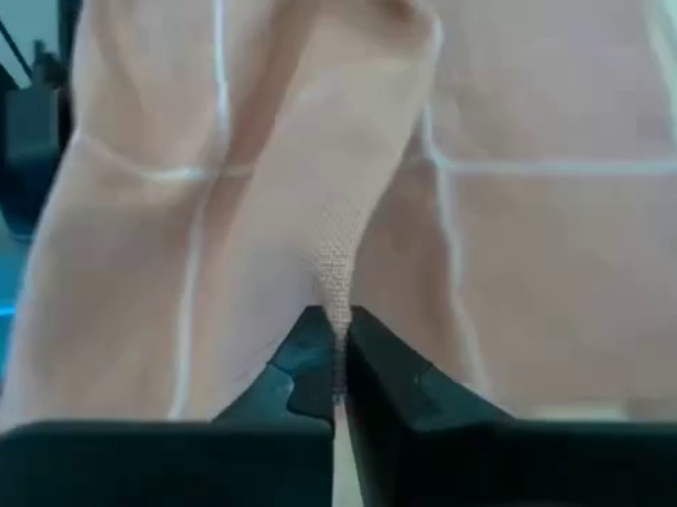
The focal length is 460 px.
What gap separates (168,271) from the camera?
0.218 metres

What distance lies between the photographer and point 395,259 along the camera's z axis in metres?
0.278

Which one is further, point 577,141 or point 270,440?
point 577,141

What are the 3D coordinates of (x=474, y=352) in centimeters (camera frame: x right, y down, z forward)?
(7.6, 5.6, 26.6)

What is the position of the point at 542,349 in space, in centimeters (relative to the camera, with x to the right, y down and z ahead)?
(11.5, 5.5, 27.0)

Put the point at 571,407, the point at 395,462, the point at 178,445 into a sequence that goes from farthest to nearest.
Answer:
the point at 571,407 > the point at 395,462 > the point at 178,445

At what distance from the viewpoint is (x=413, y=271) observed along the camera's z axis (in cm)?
27.7

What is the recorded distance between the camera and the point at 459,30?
333mm

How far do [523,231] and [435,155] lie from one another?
7.2 centimetres

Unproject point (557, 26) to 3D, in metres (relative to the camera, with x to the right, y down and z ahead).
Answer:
(0.157, -0.164, 0.342)

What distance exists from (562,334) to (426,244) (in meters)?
0.092

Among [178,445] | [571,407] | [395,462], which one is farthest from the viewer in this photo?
[571,407]

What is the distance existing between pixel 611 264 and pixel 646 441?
0.289 m

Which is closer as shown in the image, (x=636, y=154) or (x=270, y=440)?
(x=270, y=440)

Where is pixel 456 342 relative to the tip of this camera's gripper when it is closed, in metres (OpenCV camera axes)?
(0.065, 0.032, 0.157)

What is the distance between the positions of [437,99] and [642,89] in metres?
0.143

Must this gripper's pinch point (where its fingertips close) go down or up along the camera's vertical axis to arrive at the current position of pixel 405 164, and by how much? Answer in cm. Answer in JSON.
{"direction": "up", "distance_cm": 7.6}

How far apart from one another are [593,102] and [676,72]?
0.222 ft

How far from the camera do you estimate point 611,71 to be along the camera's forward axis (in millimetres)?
334

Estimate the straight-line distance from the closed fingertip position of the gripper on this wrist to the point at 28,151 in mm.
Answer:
216

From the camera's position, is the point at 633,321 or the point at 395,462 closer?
the point at 395,462

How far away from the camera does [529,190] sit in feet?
0.985

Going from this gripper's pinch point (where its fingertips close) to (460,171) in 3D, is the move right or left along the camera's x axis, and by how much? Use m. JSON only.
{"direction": "right", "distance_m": 0.076}

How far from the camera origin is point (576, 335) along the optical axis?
0.274m

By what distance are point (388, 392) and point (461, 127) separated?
0.271 metres

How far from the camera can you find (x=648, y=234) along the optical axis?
0.299 m

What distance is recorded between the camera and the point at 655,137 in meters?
0.321
